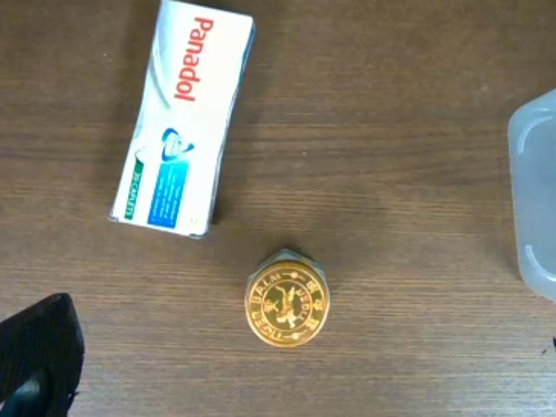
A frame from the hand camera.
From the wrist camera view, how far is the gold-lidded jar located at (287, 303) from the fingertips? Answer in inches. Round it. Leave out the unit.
6
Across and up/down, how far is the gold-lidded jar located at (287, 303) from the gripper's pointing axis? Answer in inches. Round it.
1 to the left / 4 down
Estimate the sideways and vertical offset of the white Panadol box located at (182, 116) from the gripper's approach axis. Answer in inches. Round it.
3 to the left / 1 down
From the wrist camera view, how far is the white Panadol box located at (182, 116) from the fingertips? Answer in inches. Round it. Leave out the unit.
7
